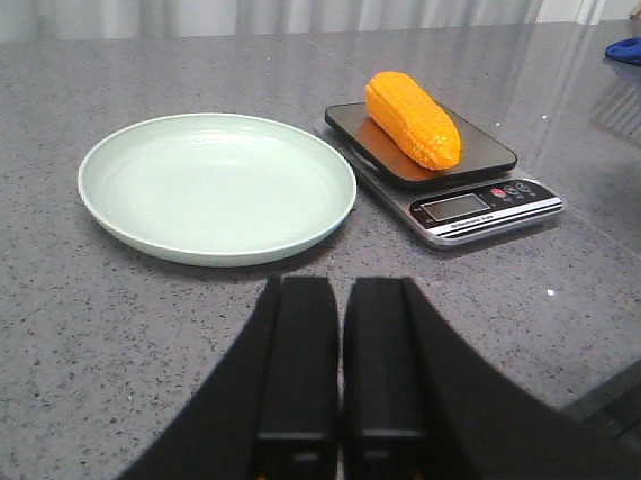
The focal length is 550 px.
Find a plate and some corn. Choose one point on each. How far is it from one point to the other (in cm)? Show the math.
Plate: pixel (192, 189), depth ≈ 42.1 cm
Corn: pixel (400, 106), depth ≈ 45.7 cm
Offset in the image plane ≈ 17.6 cm
Depth offset = 45.7 − 42.1 = 3.6 cm
Straight-line distance = √(offset in the image plane² + depth offset²) = √(17.6² + 3.6²) = 18.0 cm
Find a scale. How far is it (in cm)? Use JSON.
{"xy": [482, 198], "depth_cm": 44.1}
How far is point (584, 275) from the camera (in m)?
0.407
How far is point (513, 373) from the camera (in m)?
0.316
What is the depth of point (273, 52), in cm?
74.6
